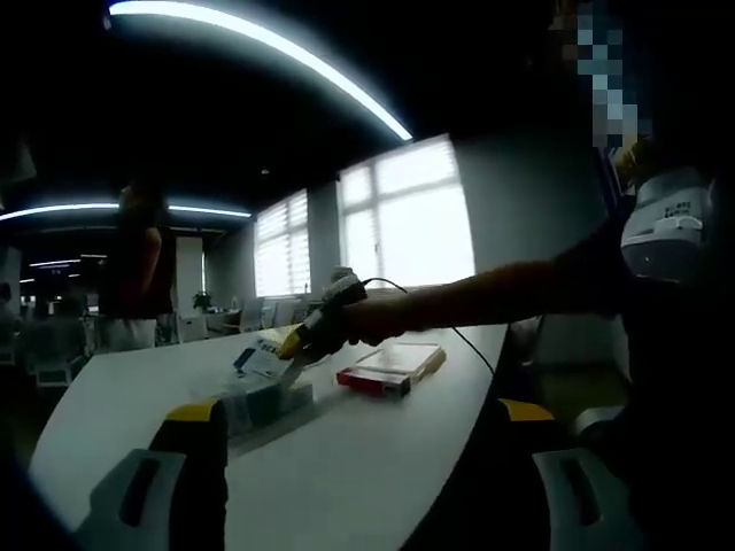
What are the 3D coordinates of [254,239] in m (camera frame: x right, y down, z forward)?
(-2.469, -1.149, 4.978)

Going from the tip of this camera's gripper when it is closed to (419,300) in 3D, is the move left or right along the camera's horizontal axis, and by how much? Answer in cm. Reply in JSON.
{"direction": "right", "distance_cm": 9.3}

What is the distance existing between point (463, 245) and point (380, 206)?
1.219m

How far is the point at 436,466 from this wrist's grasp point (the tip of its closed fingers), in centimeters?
17.2

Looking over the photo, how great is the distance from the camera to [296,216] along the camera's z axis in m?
4.097

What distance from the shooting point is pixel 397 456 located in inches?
8.91

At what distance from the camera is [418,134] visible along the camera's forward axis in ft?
8.615

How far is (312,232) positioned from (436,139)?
2.377 meters

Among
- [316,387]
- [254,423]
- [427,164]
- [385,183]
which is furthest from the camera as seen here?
[385,183]

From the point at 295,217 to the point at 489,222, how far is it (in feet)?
10.587

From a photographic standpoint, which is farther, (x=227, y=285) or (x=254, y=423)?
(x=227, y=285)

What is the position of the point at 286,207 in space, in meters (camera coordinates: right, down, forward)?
(-1.491, -1.595, 4.294)

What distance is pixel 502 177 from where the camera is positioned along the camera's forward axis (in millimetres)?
2076

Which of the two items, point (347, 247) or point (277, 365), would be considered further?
point (347, 247)

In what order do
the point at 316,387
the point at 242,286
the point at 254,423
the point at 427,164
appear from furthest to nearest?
1. the point at 242,286
2. the point at 427,164
3. the point at 316,387
4. the point at 254,423

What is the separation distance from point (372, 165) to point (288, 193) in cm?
192.8

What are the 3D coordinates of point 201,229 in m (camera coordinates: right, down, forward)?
(-4.239, -1.602, 5.148)

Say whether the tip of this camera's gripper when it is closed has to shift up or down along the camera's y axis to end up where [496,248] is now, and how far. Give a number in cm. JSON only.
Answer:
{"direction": "up", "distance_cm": 48.3}

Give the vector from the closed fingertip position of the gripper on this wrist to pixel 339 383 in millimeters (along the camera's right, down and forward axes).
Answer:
(-49, 142, 349)

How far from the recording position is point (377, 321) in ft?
1.299

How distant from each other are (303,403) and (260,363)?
0.104 m

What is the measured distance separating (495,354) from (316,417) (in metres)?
0.461

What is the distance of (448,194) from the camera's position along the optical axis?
250.4 centimetres

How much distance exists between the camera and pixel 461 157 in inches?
91.99

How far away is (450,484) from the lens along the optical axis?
0.170 m

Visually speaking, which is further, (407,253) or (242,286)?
(242,286)

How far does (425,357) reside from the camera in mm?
544
